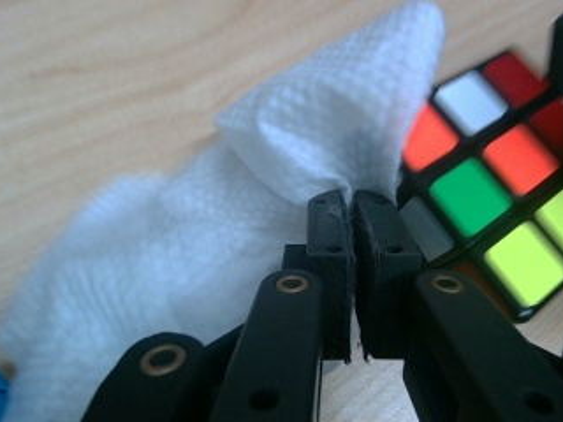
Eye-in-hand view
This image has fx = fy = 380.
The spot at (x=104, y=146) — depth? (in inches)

5.7 in

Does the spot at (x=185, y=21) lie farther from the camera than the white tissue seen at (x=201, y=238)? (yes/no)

yes

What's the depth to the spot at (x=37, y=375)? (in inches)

4.0 in

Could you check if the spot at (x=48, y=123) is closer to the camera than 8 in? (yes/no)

yes

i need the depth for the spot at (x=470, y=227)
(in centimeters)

8.1 cm

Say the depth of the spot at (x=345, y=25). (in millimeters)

178 mm

